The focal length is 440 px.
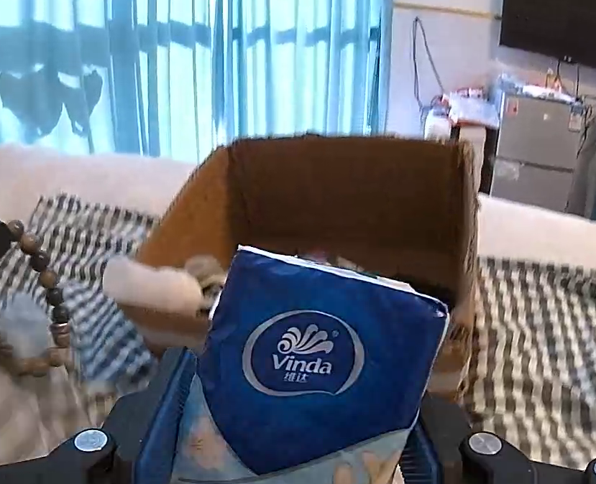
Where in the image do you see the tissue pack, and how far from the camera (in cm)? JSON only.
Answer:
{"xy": [310, 399], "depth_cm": 8.6}

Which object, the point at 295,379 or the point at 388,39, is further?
the point at 388,39

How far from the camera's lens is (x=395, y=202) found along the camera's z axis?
1.492 ft

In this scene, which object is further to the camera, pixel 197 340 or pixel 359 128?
pixel 359 128

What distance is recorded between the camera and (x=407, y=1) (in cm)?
185.7

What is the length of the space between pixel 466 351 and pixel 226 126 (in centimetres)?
228.6

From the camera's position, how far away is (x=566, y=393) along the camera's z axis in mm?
312

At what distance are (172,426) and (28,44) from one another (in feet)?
4.39

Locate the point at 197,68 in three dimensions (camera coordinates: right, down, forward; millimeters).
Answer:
(-496, -861, 2044)

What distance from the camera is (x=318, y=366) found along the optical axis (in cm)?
8.8

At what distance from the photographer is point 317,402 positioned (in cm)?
8.6

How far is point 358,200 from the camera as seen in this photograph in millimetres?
469

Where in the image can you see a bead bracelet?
(19,291)

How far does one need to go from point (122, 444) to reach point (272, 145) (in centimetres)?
40.1

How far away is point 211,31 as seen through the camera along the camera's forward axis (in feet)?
6.82

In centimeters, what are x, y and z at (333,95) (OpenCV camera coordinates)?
(18.9, -76.3, 222.7)

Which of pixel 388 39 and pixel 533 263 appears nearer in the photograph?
pixel 533 263

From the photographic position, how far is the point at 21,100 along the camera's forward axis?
3.454 feet
